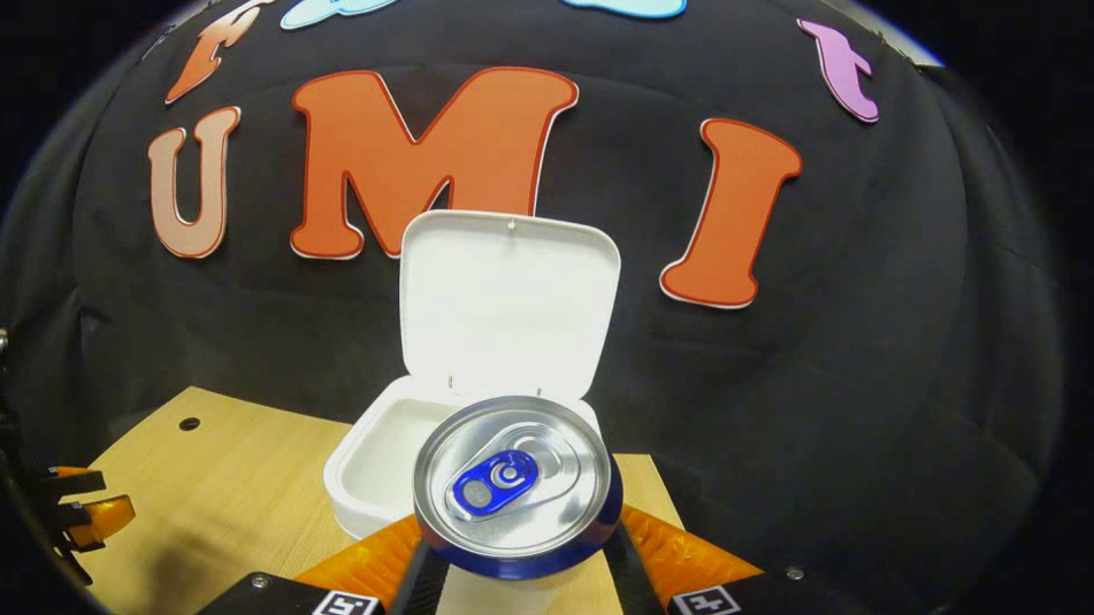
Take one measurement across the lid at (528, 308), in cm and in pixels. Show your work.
True span ≈ 18.9 cm
Edges: (400, 295), (608, 317)
Span in pixels = √((608 − 400)² + (317 − 295)²) = 209 px
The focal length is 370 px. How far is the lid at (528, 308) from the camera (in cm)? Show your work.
Distance = focal length × true span ÷ span in pixels = 370 × 18.9 ÷ 209 = 33.5 cm
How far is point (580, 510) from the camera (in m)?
0.088
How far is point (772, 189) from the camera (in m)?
0.353
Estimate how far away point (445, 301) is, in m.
0.323
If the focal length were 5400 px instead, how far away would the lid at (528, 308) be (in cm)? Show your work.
Distance = focal length × true span ÷ span in pixels = 5400 × 18.9 ÷ 209 = 488.3 cm
